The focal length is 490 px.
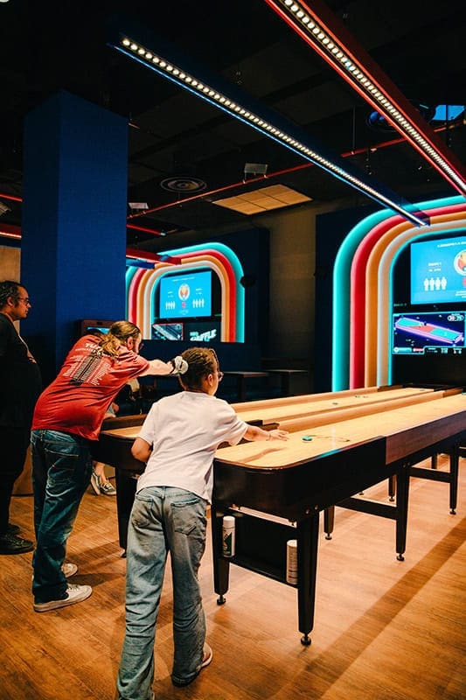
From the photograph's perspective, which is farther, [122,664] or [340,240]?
[340,240]

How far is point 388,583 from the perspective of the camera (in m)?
2.81

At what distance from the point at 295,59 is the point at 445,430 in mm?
3553

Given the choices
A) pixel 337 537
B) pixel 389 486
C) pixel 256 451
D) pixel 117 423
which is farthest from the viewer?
pixel 389 486

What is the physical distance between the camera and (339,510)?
13.3ft

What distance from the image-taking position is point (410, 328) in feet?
22.1

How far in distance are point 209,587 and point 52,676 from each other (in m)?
1.02

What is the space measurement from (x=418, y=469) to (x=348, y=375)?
3.40 meters

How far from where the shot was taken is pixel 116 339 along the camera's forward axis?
8.61ft

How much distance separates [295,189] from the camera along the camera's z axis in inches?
290

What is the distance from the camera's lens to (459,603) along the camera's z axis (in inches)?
102

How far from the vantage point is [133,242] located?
11.2 m

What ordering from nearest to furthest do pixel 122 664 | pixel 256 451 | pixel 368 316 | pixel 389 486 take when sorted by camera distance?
pixel 122 664, pixel 256 451, pixel 389 486, pixel 368 316

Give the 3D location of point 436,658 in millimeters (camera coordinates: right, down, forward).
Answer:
(876, 1325, 2096)

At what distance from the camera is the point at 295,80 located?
4883 millimetres

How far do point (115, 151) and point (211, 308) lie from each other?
5.49 metres

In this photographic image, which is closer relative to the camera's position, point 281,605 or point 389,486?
point 281,605

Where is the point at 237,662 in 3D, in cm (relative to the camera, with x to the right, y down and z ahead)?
(2, 132, 206)

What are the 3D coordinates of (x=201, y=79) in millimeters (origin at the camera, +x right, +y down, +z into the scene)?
(-199, -1708, 3076)

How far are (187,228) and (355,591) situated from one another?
8.54 meters

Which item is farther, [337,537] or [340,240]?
[340,240]

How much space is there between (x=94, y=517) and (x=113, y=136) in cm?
318

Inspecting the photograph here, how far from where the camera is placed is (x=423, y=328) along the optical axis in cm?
662
